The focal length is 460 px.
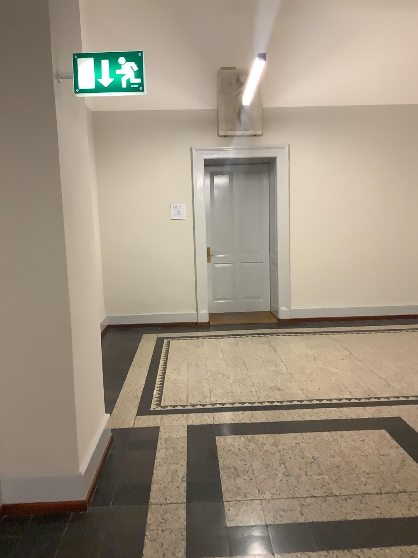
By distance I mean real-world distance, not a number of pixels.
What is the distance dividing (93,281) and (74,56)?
128cm

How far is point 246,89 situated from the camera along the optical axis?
188 inches

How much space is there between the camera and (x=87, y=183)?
2.90m

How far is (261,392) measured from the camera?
3973mm

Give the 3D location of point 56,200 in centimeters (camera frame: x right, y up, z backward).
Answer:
(-76, 36, -233)

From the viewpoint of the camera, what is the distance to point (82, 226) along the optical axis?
277 cm

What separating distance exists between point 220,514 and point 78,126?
90.1 inches

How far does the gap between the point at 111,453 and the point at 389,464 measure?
5.69 feet

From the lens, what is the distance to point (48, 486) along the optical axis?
2471 millimetres

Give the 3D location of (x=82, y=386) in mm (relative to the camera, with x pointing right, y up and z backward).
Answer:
(-709, -638, -2617)

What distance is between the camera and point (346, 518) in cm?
232

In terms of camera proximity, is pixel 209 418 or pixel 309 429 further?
pixel 209 418

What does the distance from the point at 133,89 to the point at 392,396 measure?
309cm

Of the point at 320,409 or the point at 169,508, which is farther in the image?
the point at 320,409

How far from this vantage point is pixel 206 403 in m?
3.77

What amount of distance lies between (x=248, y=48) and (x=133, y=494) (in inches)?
164

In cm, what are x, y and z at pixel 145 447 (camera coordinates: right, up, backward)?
(-41, -115, -307)

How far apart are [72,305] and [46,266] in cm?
30

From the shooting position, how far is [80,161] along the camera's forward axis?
2.76 m

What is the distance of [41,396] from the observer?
7.97 ft

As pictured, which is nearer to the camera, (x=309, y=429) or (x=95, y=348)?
(x=95, y=348)

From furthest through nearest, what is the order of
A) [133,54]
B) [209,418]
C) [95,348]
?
[209,418], [95,348], [133,54]

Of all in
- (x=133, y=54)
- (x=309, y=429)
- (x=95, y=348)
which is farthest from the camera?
(x=309, y=429)
